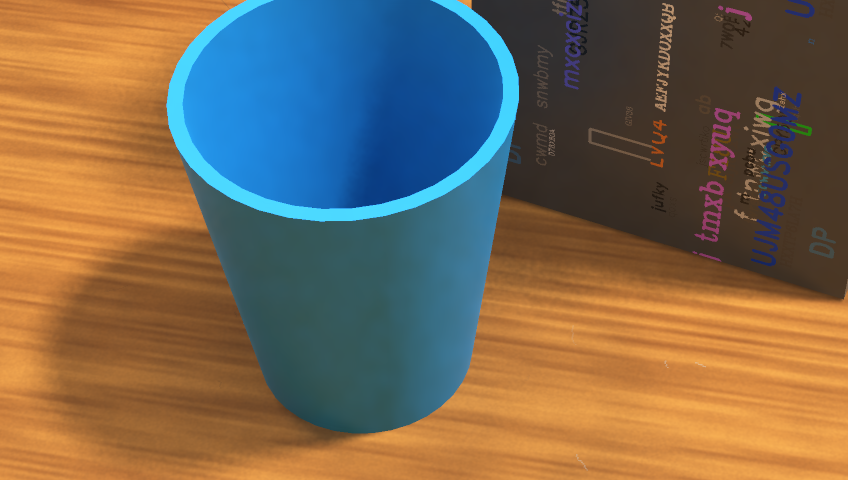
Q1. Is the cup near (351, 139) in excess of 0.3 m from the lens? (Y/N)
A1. Y

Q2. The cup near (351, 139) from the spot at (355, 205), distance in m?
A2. 0.02

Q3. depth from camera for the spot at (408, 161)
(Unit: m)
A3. 0.41

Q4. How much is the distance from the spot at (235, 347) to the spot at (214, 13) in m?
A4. 0.11

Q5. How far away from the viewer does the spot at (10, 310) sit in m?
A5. 0.43

